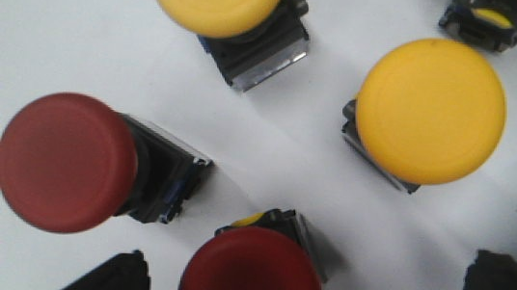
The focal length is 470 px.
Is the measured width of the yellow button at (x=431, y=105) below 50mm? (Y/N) Y.
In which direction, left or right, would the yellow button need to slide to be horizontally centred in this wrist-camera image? left
